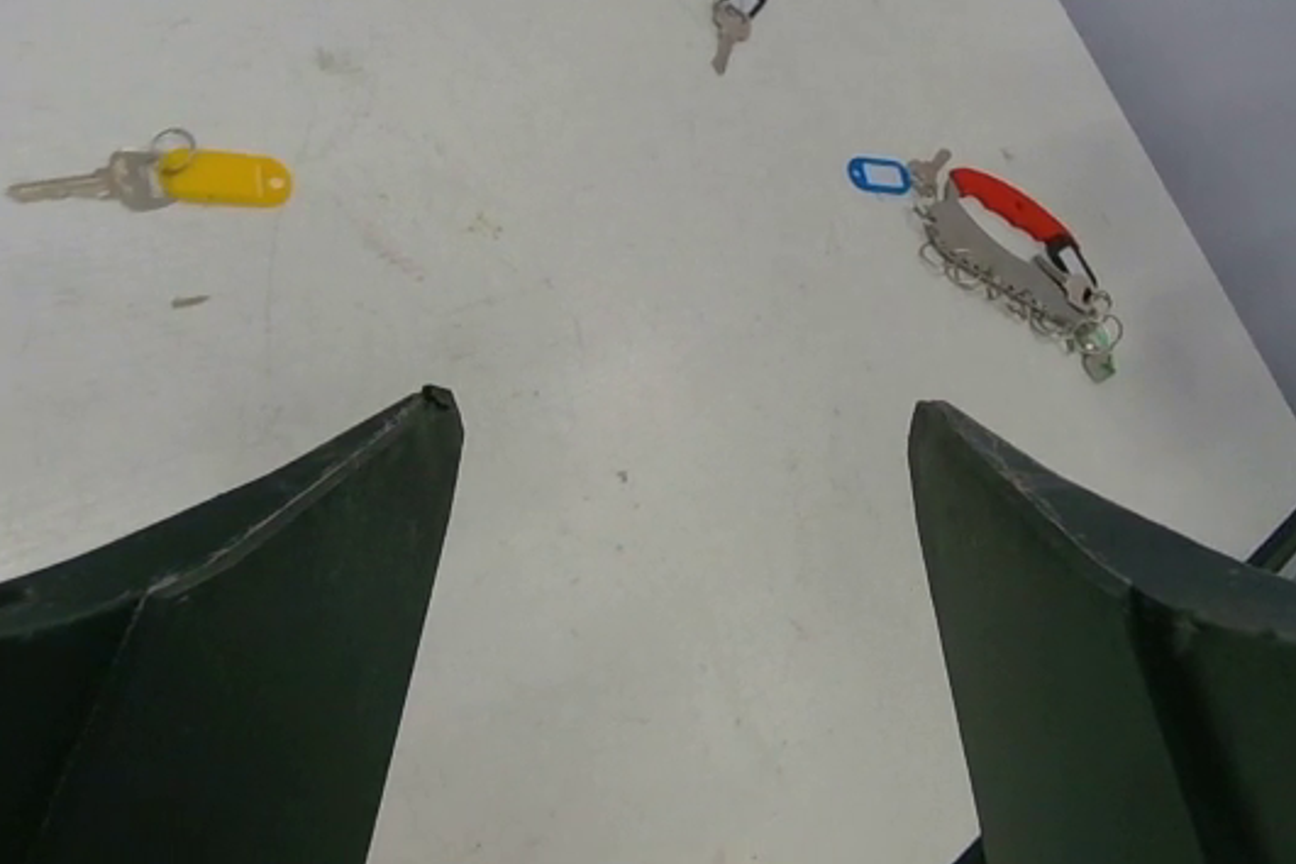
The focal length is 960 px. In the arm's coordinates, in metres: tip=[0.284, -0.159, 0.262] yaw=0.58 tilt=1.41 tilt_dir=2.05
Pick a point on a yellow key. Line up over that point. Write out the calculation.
Yellow key: pixel (213, 179)
Spot straight below the gripper: (330, 639)
Offset right in the image ≈ -0.078 m
Offset up in the image ≈ 0.164 m
Image right, in the arm's axes = (cos(yaw), sin(yaw)) = (cos(0.58), sin(0.58)) = (0.836, 0.548)
Image up, in the arm's axes = (-sin(yaw), cos(yaw)) = (-0.548, 0.836)
Move = offset right · image right + offset up · image up = -0.078 · (0.836, 0.548) + 0.164 · (-0.548, 0.836) = (-0.155, 0.094) m
Target = tip + move = (0.284, -0.159) + (-0.155, 0.094) = (0.129, -0.065) m
Distance to move = √((-0.155)² + 0.094²) = 0.181 m
Lined up before the move (within 0.02 m)? 0.181 ≥ 0.02, so no
